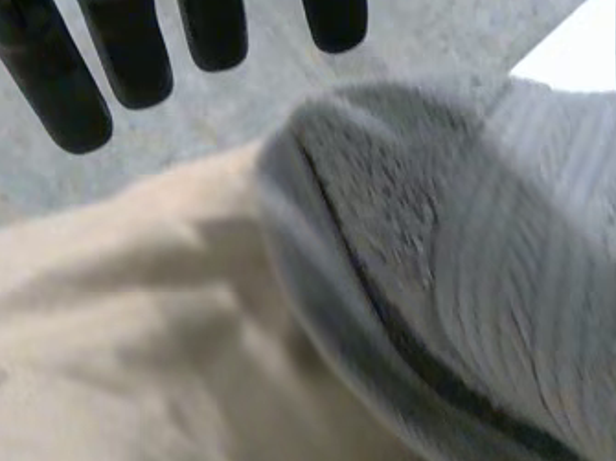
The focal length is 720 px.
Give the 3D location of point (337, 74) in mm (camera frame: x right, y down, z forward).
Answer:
(27, -138, 648)

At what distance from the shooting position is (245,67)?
24.61 inches

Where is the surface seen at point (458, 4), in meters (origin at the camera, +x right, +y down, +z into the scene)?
(0.140, -0.210, 0.676)

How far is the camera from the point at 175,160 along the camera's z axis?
0.62 m

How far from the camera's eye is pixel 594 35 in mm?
659

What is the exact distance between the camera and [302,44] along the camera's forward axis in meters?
0.64

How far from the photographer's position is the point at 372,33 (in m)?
0.65

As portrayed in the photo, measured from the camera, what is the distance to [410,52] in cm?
66.7

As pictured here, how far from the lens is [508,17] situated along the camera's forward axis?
69.2cm

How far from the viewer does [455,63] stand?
26.80 inches

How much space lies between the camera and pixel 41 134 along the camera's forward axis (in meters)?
0.58

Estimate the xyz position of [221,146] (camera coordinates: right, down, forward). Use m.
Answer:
(-0.073, -0.072, 0.625)
